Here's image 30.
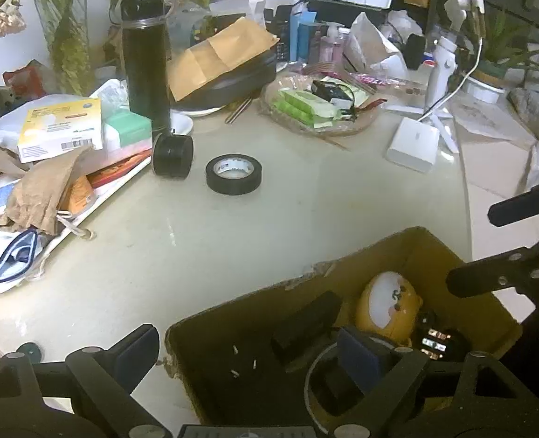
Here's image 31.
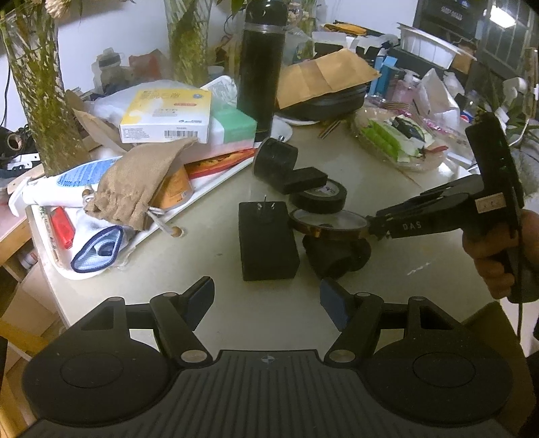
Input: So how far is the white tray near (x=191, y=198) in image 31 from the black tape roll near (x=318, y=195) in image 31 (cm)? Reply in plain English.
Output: roughly 14.9 centimetres
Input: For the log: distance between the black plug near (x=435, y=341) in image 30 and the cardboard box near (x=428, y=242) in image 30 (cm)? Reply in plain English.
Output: Around 8.6 centimetres.
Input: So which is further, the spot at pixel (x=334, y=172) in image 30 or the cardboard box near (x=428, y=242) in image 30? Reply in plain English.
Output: The spot at pixel (x=334, y=172) in image 30.
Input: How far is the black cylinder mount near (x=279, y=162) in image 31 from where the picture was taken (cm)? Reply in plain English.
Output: The depth is 30.3 centimetres.
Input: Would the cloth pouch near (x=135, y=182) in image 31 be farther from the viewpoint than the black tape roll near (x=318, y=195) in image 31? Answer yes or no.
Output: no
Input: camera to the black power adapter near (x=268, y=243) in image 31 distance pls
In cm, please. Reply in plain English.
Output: About 24.1 centimetres.
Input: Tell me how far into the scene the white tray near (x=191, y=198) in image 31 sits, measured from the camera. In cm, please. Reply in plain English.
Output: Maybe 28.0 centimetres.
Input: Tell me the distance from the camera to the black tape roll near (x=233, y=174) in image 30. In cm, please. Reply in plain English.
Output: Around 46.4 centimetres.
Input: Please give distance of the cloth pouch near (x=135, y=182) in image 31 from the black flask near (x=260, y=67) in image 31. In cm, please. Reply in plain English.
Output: Straight line: 24.5 centimetres.
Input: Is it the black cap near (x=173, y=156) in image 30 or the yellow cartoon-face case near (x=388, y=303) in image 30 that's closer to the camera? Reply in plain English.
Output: The yellow cartoon-face case, I think.
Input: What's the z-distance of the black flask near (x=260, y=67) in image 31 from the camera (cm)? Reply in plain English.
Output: About 31.8 centimetres from the camera.
